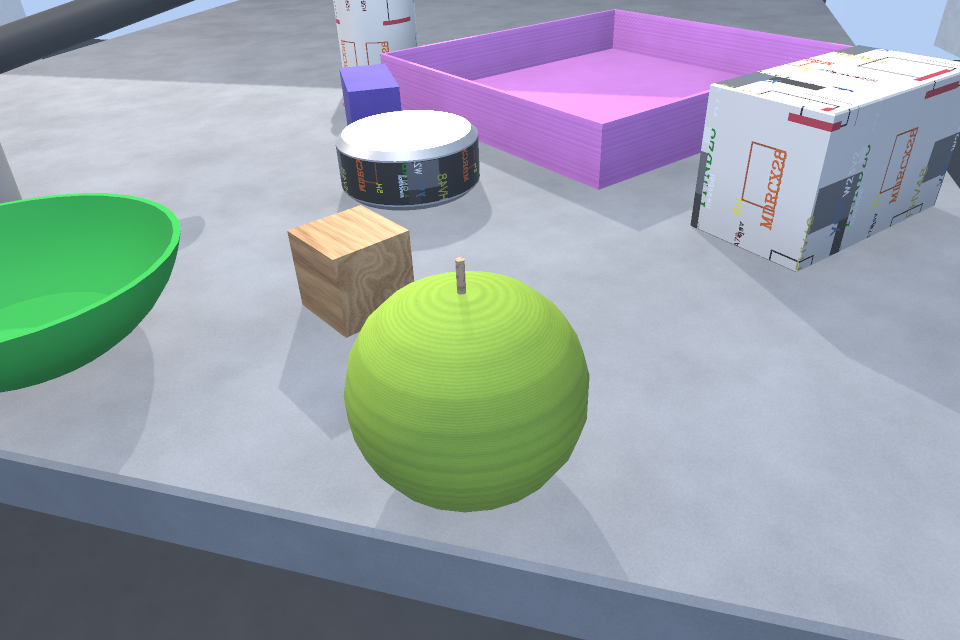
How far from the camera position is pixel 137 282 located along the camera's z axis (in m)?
0.256

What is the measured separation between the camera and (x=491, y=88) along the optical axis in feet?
1.525

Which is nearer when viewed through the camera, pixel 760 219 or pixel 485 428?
pixel 485 428

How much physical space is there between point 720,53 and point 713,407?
1.553 ft

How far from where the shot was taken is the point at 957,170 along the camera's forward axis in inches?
105.63

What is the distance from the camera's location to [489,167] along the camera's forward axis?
0.453 m

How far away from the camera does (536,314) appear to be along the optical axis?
7.44 inches

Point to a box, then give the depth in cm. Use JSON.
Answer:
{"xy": [825, 151], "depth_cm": 29.3}

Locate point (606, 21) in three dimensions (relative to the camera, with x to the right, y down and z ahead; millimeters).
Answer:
(126, -297, 692)

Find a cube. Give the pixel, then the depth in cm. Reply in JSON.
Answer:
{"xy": [350, 265], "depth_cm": 27.9}

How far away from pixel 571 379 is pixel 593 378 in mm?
80

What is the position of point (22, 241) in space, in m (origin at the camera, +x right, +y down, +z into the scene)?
(-0.215, -0.037, 0.327)

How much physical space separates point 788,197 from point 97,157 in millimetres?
455

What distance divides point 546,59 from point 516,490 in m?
0.566

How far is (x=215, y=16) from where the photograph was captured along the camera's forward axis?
98.3 cm

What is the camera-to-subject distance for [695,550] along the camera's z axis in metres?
0.197

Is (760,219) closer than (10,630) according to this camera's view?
Yes

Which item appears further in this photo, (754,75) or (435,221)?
(435,221)

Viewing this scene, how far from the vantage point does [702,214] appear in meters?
0.360
